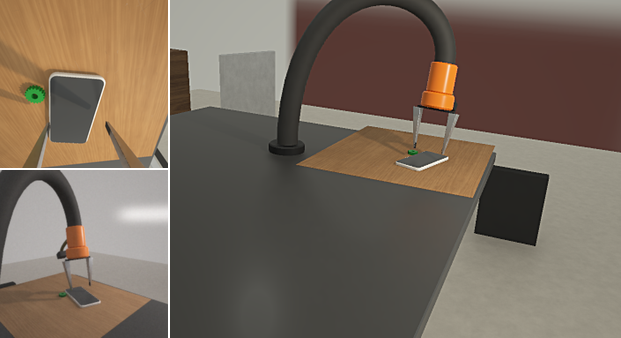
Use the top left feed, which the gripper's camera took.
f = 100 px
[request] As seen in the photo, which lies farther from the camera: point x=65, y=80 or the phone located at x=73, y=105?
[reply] The phone located at x=73, y=105
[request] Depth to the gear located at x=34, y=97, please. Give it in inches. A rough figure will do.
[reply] Around 5 in
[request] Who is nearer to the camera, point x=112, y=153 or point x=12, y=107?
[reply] Point x=12, y=107
